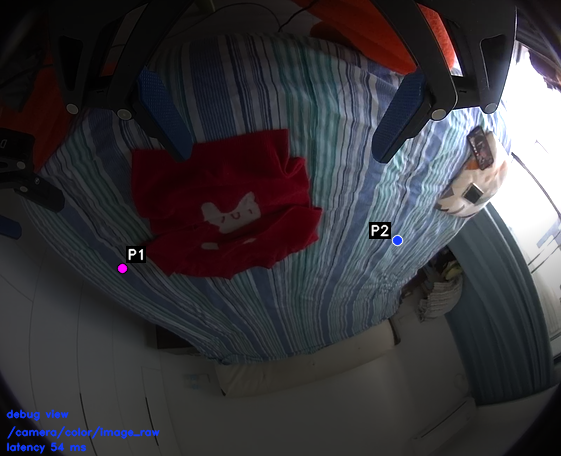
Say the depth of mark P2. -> roughly 792 mm
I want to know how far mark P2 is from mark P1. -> roughly 969 mm
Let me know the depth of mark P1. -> roughly 471 mm
